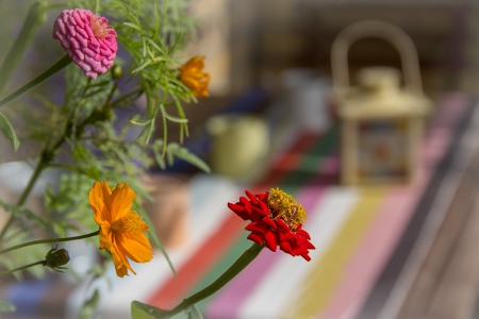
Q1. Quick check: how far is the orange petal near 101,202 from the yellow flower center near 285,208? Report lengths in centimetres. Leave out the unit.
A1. 10.2

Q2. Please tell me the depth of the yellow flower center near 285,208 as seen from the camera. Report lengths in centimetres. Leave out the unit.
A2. 56.0

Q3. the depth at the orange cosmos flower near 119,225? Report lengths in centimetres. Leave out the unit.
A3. 54.6

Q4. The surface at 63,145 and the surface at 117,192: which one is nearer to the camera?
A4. surface at 117,192

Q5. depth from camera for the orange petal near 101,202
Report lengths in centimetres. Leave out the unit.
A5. 54.4

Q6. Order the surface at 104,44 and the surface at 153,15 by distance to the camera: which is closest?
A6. surface at 104,44

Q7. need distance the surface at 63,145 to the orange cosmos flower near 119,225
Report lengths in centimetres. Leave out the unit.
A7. 18.5

